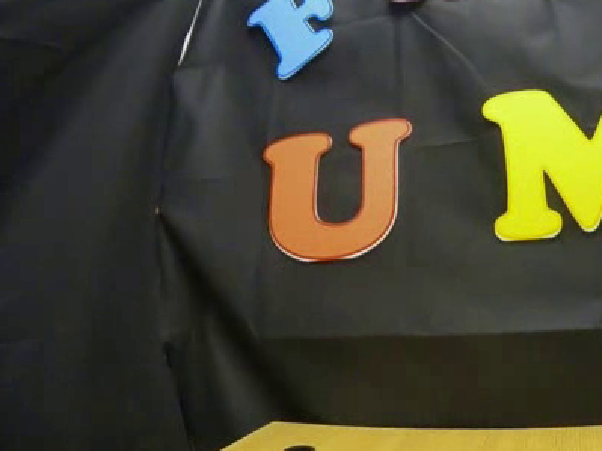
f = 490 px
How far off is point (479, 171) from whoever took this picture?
74.5 cm
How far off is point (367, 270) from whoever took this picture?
79.8 cm
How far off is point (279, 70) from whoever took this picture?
96.9 cm
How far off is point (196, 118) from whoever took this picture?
100.3 cm
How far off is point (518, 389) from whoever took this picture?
63.9 cm
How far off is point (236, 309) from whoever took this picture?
86.7 cm
